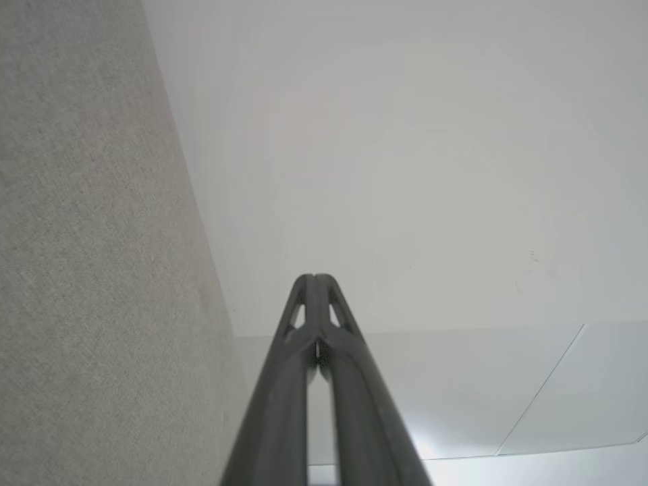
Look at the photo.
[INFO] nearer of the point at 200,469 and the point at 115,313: point at 115,313
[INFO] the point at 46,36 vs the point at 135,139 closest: point at 46,36
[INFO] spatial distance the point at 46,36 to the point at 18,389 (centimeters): 17.4
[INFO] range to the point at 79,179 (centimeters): 17.8
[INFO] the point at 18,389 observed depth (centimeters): 14.3
